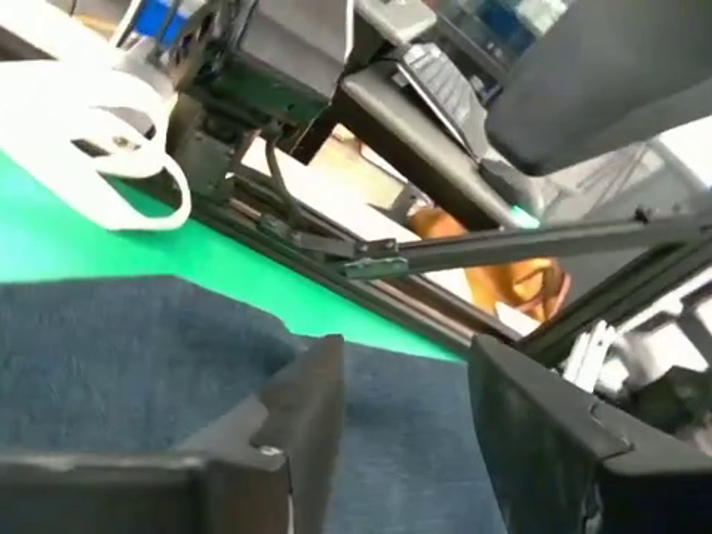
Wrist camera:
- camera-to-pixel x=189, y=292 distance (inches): 11.3
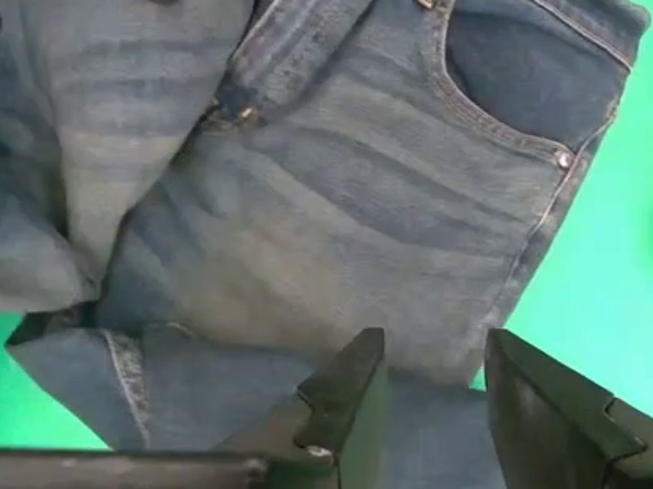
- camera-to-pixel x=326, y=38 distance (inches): 12.2
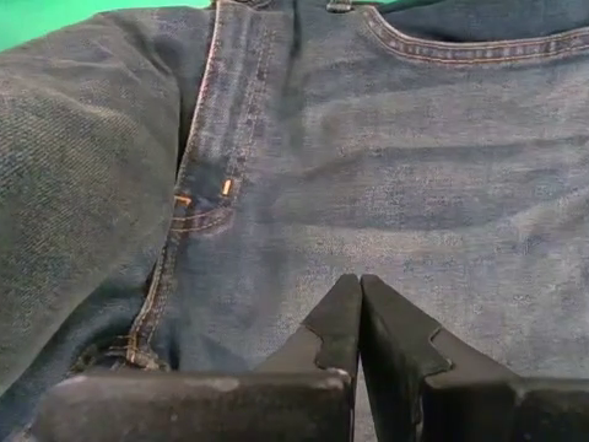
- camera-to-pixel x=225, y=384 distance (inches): 1.4
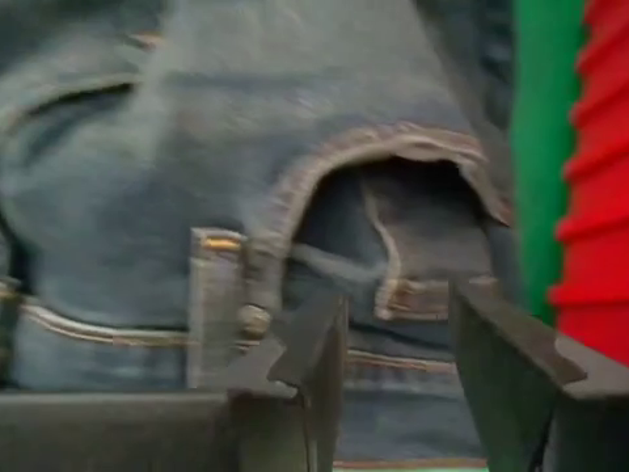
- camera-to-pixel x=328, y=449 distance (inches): 3.2
